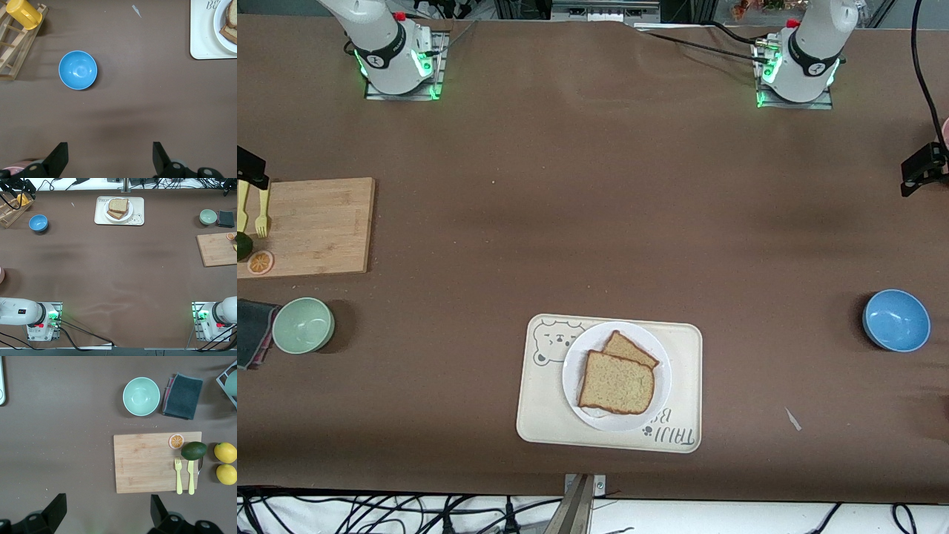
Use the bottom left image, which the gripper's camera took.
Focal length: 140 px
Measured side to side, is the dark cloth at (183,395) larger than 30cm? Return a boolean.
false
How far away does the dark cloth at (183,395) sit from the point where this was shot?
About 0.495m.
